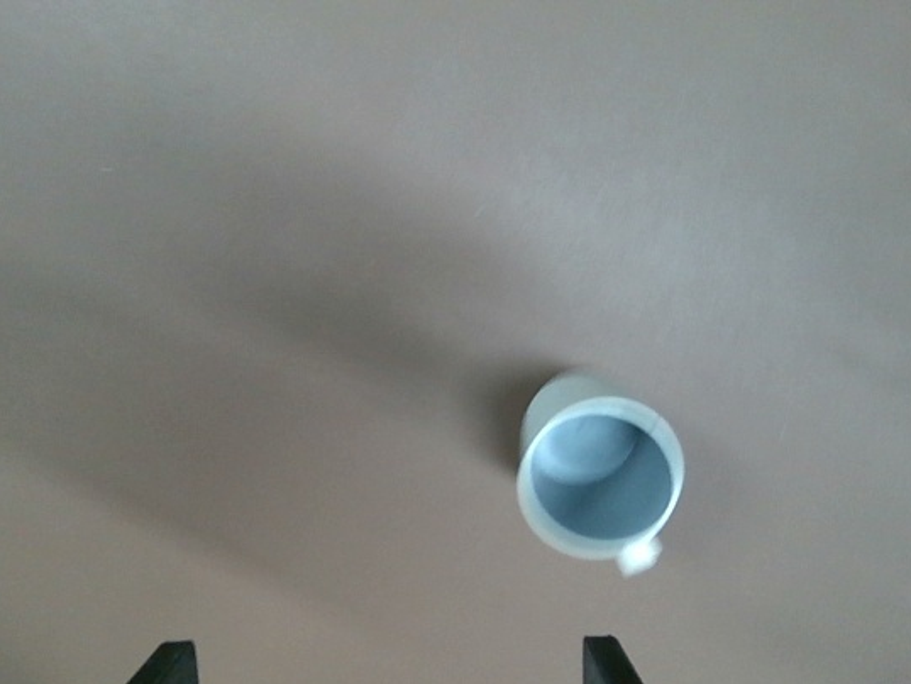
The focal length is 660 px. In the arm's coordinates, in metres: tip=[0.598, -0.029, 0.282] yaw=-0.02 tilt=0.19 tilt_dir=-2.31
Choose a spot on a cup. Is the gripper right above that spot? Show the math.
Cup: pixel (603, 457)
Where the gripper would land: (469, 391)
Offset right in the picture ≈ 0.087 m
Offset up in the picture ≈ -0.039 m
Picture right, in the arm's axes = (cos(yaw), sin(yaw)) = (cos(-0.02), sin(-0.02)) = (1.000, -0.020)
Picture up, in the arm's axes = (-sin(yaw), cos(yaw)) = (0.020, 1.000)
Move = offset right × picture right + offset up × picture up = 0.087 × (1.000, -0.020) + (-0.039) × (0.020, 1.000) = (0.086, -0.041) m
Goal = tip + move = (0.598, -0.029) + (0.086, -0.041) = (0.684, -0.070) m
Length of the move = √(0.086² + (-0.041)²) = 0.095 m
Lined up (within 0.02 m)? 0.095 ≥ 0.02, so no
